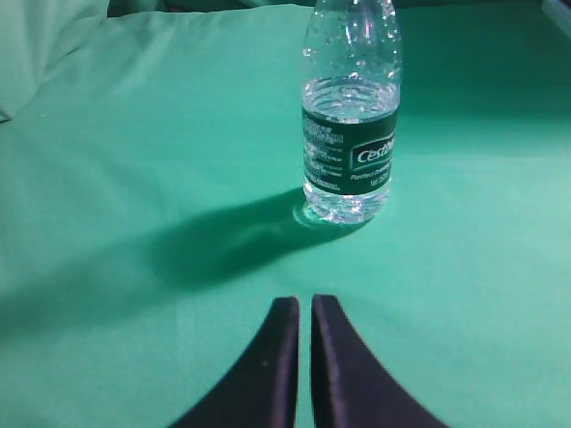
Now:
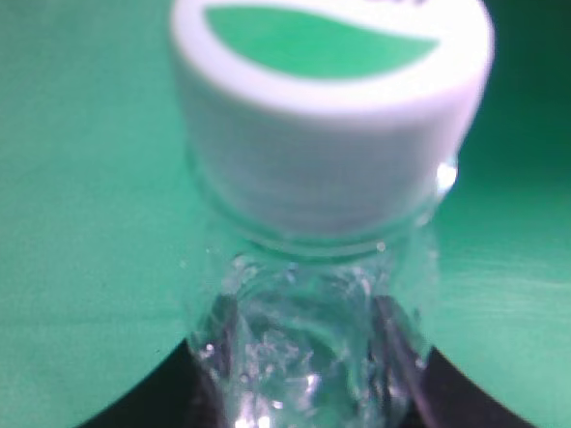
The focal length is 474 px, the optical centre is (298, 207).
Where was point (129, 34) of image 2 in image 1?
[257, 48]
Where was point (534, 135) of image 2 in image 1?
[515, 99]
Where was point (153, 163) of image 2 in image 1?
[274, 104]
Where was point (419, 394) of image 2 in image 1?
on the gripper
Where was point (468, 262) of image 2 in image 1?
[465, 148]
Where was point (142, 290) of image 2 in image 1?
[271, 152]
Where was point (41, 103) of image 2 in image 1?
[205, 77]
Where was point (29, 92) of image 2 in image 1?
[197, 71]
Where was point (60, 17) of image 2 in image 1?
[213, 40]
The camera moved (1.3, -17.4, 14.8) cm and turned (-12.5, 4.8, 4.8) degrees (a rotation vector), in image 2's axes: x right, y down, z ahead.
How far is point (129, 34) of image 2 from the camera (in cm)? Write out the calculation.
Same point in image 1: (257, 48)
Lens distortion: small
With the camera's turn undone = (257, 48) rotated by (12.5, -4.8, -4.8) degrees = (190, -75)
Shift in y = -75 - 34 = -109 px
Pixels from centre = -75 - 207 = -282 px
Depth = (focal length * move down - pixels from centre * move ahead) / shift = (474 * (-17.4) - (-282) * 14.8) / (-109) = (-8247.6 - (-4173.6)) / (-109) = -4074 / (-109) = 37.4 cm
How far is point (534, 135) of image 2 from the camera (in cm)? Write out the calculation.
Same point in image 1: (515, 99)
Lens distortion: small
With the camera's turn undone = (515, 99) rotated by (12.5, -4.8, -4.8) degrees = (469, -29)
Shift in y = -29 - 135 = -164 px
Pixels from centre = -29 - 207 = -236 px
Depth = (focal length * move down - pixels from centre * move ahead) / shift = (474 * (-17.4) - (-236) * 14.8) / (-164) = (-8247.6 - (-3492.8)) / (-164) = -4754.8 / (-164) = 29.0 cm
